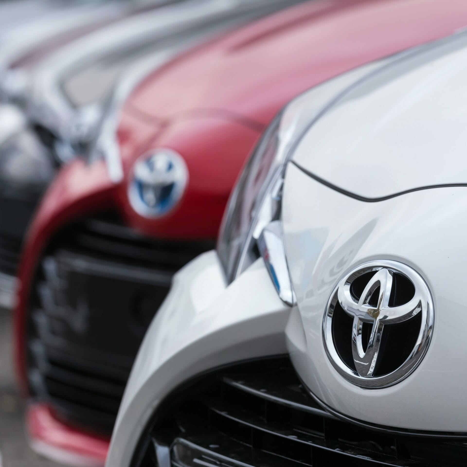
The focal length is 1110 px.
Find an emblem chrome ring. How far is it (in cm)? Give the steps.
Pixel: (378, 322)
Edges: (358, 385), (396, 262)
Size in pixels = √((396 − 358)² + (385 − 262)²) = 129 px
Real size ≈ 11.7 cm
Depth = focal length × real size ÷ size in pixels = 1110 × 11.7 ÷ 129 = 100.7 cm
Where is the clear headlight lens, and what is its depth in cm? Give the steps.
Pixel: (265, 195)
Edges: (230, 281), (305, 93)
Size in pixels = √((305 − 230)² + (281 − 93)²) = 202 px
Real size ≈ 23.0 cm
Depth = focal length × real size ÷ size in pixels = 1110 × 23.0 ÷ 202 = 126.4 cm
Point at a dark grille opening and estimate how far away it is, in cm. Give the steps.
Pixel: (96, 314)
Edges: (59, 417), (128, 228)
Size in pixels = √((128 − 59)² + (417 − 228)²) = 201 px
Real size ≈ 30.6 cm
Depth = focal length × real size ÷ size in pixels = 1110 × 30.6 ÷ 201 = 169.0 cm
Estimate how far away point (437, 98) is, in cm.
116.2
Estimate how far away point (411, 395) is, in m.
0.987
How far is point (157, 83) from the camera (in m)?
1.810
